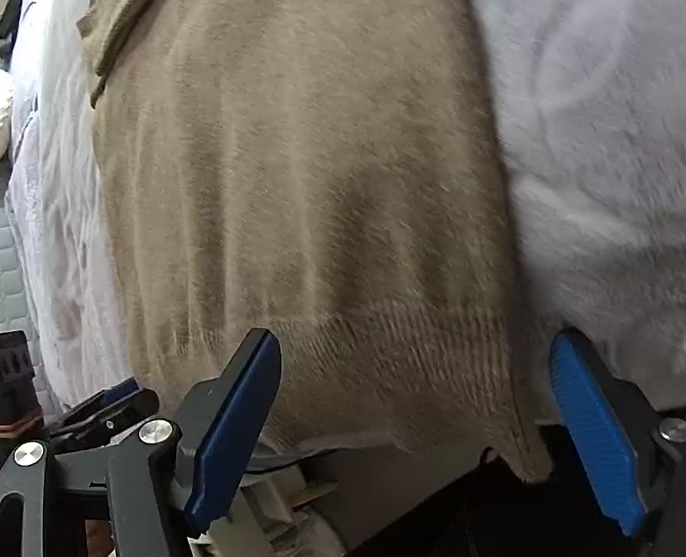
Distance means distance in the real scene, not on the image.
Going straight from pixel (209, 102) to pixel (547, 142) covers 18.1cm.
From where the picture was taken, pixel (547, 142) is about 9.5cm away.
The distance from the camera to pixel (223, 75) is 20.8cm.
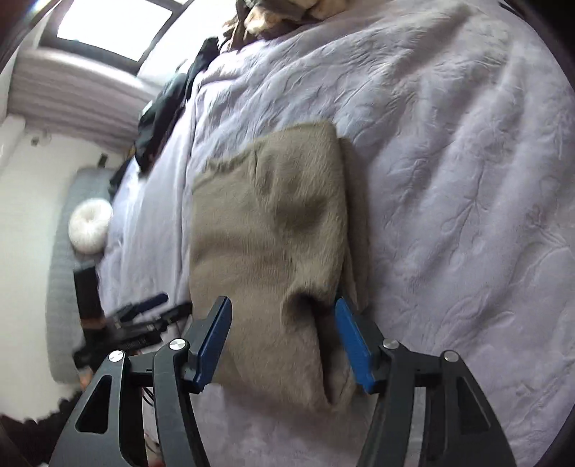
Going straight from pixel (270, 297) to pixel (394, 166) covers 15.0cm.
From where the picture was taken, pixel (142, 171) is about 72.4cm away.
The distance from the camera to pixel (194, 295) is 23.8cm.
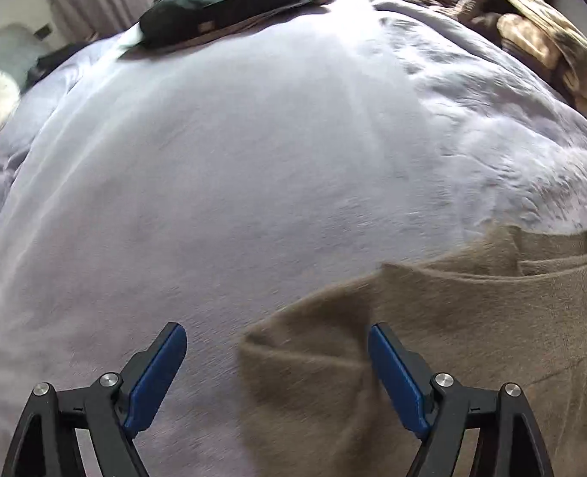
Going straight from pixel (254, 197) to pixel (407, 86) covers 19.3cm.
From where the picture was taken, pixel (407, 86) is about 21.4cm away.
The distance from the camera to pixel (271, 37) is 26.9cm.
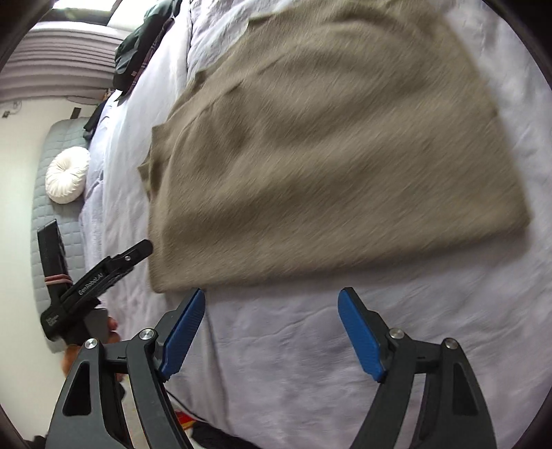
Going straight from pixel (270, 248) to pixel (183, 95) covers 26.5cm.
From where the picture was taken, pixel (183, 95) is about 24.5cm away.
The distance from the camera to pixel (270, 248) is 16.9cm.
